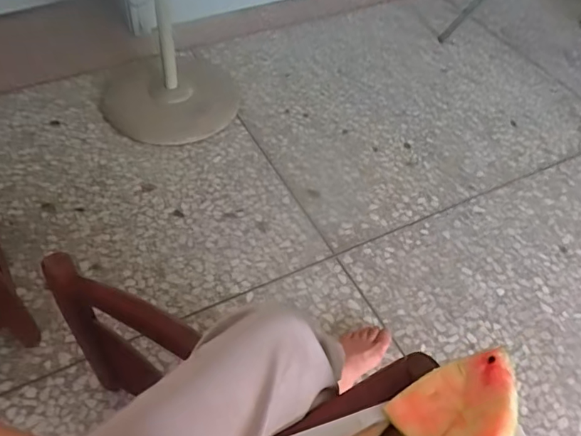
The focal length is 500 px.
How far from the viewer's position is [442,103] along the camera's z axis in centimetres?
162.9

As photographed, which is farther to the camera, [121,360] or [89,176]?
[89,176]

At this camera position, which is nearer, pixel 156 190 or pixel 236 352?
pixel 236 352

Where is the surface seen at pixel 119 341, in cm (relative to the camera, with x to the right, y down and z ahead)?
(-26.1, 18.7, 74.6)

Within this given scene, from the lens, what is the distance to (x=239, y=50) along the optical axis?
70.73 inches

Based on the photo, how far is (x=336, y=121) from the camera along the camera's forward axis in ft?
5.059

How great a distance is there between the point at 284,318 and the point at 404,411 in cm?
16.0

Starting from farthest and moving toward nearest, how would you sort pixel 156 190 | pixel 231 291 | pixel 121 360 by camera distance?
pixel 156 190 > pixel 231 291 > pixel 121 360

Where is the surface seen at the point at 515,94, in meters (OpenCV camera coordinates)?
(0.738, -0.405, 1.712)

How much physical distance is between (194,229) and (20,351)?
46.0 cm

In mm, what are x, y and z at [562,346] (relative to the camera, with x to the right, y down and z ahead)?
(584, 277, 1102)

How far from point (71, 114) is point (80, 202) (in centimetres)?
37.7

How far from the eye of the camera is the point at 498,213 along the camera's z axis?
1338 mm

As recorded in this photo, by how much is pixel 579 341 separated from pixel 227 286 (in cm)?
77.7

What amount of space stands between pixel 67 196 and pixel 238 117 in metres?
0.532

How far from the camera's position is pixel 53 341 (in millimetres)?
1007

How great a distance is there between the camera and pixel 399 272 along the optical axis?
117.9cm

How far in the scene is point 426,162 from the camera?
56.33 inches

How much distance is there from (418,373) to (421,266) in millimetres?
630

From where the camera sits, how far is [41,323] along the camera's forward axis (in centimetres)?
102.3

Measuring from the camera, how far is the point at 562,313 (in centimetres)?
115.8

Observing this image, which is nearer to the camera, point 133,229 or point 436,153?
point 133,229

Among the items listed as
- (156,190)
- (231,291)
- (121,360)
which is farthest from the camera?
(156,190)
